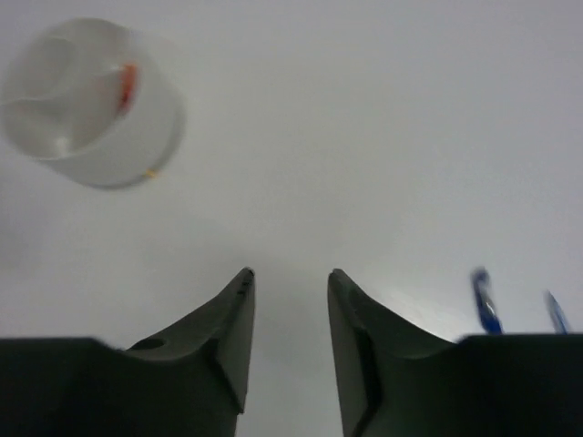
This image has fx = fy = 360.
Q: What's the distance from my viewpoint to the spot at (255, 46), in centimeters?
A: 40.2 cm
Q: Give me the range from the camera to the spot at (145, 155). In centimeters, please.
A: 36.9 cm
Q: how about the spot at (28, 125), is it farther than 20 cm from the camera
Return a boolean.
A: true
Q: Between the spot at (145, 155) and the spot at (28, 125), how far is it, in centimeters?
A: 12.1 cm
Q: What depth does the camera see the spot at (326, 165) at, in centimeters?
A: 35.7 cm
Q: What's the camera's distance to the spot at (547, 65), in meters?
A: 0.347 m
